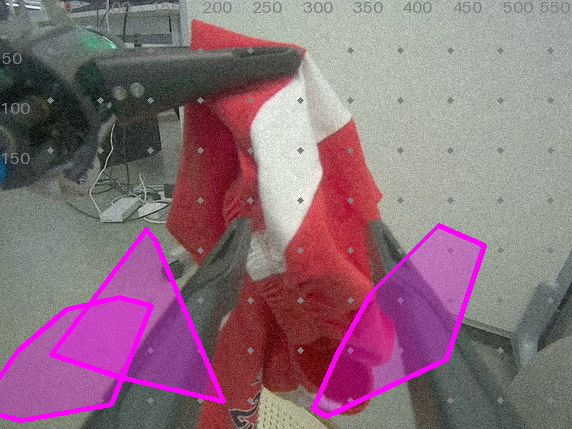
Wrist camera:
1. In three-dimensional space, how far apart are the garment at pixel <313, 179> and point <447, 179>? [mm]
592 mm
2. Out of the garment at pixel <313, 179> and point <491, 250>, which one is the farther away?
point <491, 250>
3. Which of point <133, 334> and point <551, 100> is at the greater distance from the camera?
point <133, 334>
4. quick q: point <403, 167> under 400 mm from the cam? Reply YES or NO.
NO
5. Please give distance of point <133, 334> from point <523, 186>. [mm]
944 mm
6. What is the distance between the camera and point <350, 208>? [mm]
134 mm
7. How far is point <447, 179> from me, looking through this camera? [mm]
599 mm
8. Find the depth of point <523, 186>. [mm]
531 mm
